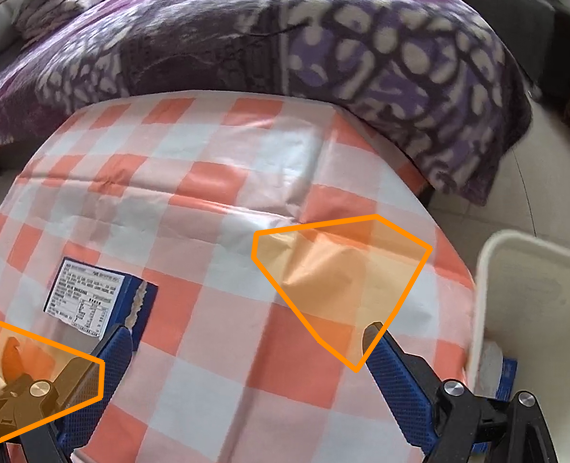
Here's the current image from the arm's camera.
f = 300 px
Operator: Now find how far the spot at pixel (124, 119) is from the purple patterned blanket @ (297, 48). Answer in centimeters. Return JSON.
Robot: {"answer_cm": 24.0}
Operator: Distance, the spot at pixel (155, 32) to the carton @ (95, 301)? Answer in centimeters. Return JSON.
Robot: {"answer_cm": 36.9}
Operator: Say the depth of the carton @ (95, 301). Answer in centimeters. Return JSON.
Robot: {"answer_cm": 18.9}
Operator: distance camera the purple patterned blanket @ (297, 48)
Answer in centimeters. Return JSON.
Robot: {"answer_cm": 30.0}
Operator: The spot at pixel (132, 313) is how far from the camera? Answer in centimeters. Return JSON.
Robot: {"answer_cm": 19.2}
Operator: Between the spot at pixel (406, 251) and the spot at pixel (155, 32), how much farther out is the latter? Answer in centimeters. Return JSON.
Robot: {"answer_cm": 11.0}
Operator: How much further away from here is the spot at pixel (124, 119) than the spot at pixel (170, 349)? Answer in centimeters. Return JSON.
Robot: {"answer_cm": 15.0}
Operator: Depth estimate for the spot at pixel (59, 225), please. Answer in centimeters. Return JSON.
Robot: {"answer_cm": 25.6}
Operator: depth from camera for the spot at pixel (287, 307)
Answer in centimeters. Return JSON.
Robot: {"answer_cm": 18.7}
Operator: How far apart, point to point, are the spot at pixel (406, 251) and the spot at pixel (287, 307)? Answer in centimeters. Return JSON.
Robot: {"answer_cm": 10.0}
